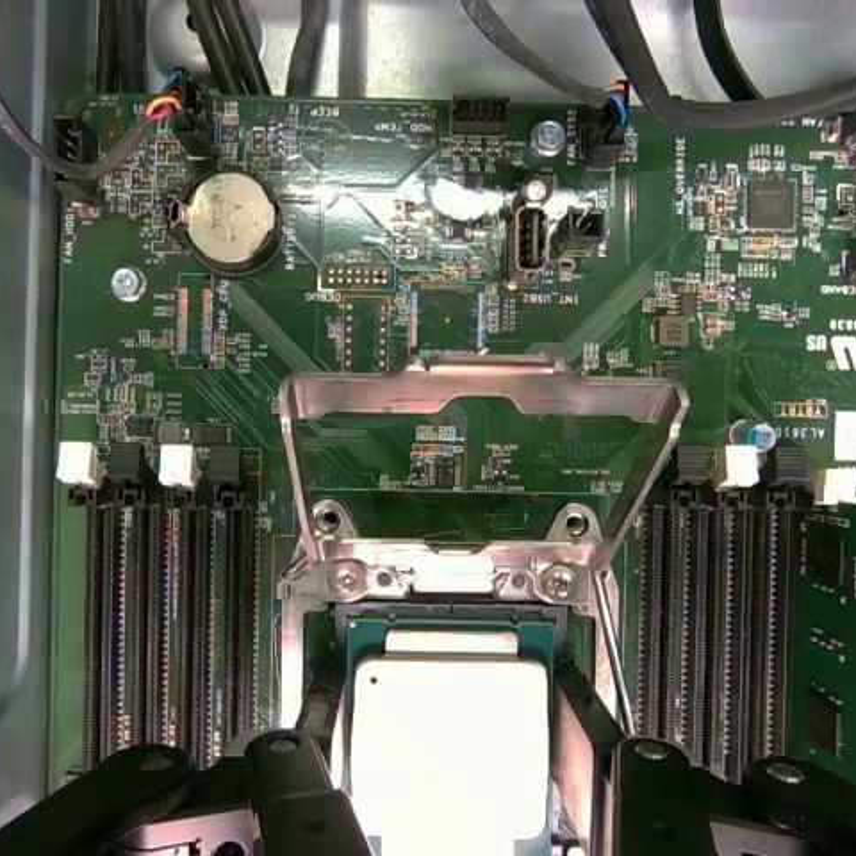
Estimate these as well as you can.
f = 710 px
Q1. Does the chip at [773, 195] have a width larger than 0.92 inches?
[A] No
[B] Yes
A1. A

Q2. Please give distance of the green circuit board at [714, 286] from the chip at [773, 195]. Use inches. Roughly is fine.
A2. 1 inch

